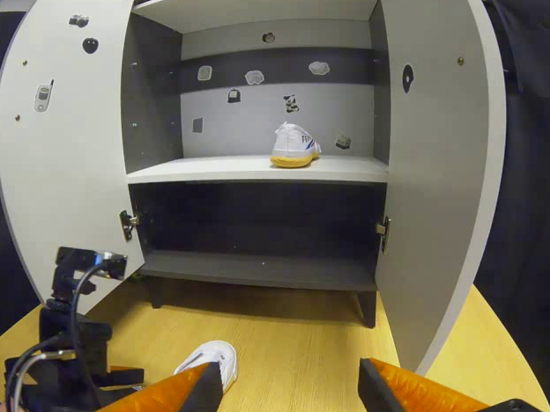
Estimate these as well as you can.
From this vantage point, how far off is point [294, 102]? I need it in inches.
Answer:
About 25.8 in.
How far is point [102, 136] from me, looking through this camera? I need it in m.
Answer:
About 0.405 m.
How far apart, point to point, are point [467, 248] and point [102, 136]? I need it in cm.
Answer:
About 52.5 cm.
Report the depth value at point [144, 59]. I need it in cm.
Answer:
About 49.8 cm.
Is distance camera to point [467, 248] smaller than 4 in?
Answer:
No.
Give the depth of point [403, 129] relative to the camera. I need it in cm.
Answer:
About 32.8 cm.
